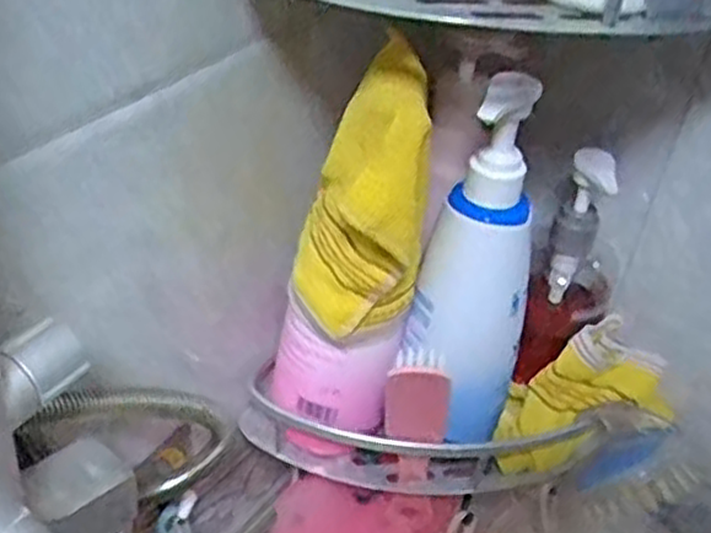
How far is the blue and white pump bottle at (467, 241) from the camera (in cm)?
46.4
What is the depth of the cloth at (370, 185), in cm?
43.4
